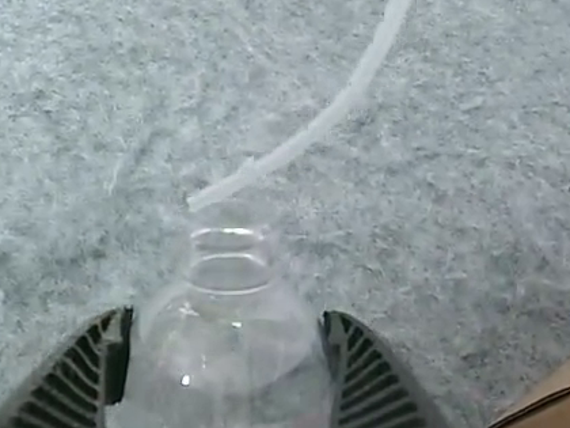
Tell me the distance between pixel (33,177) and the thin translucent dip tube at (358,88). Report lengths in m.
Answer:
About 0.153 m.
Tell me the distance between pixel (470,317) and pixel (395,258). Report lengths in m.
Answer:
About 0.036 m.
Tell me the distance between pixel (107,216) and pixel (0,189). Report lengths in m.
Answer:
About 0.042 m.
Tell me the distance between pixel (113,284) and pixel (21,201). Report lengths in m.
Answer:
About 0.050 m.
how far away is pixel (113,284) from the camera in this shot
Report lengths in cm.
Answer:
About 21.8 cm.
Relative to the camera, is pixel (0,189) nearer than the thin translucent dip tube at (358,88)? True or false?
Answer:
True.
